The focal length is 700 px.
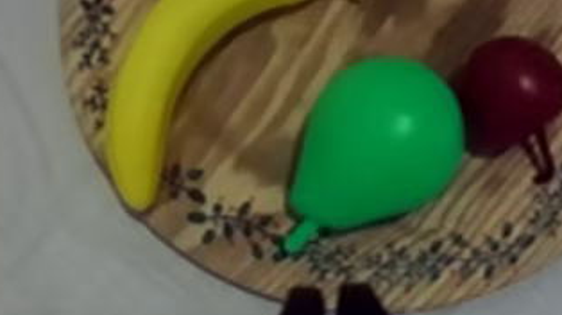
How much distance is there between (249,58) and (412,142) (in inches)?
4.33

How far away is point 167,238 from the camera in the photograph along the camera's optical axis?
336mm

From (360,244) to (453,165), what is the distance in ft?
0.206

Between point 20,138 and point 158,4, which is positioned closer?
point 158,4

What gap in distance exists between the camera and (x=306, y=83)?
0.352m

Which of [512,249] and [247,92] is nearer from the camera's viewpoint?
[512,249]

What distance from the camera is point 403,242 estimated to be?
0.327 m

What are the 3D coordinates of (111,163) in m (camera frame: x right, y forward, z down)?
(-0.080, 0.320, 0.003)

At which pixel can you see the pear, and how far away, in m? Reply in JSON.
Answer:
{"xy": [376, 144], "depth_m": 0.288}

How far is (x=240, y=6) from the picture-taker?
0.331 m

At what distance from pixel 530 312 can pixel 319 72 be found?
0.161 m

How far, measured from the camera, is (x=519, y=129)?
0.304 meters

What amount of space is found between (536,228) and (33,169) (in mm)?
263

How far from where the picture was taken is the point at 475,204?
12.87 inches

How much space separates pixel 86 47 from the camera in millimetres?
358

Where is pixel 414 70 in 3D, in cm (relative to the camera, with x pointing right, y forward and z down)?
(5.8, 29.8, -3.8)

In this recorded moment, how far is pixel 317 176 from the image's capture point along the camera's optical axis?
30.0 centimetres
